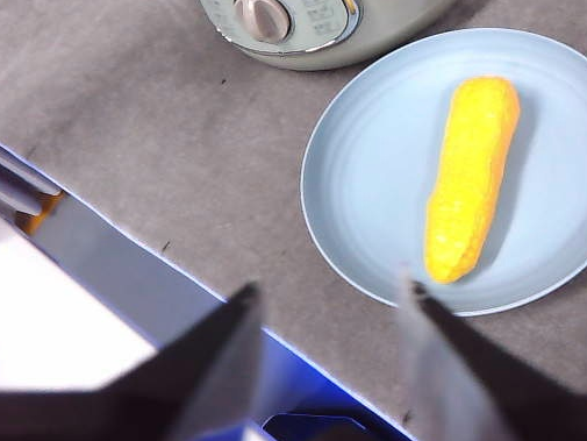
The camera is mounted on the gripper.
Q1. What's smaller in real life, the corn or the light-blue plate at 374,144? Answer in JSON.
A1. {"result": "corn"}

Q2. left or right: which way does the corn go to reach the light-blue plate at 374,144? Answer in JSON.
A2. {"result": "left"}

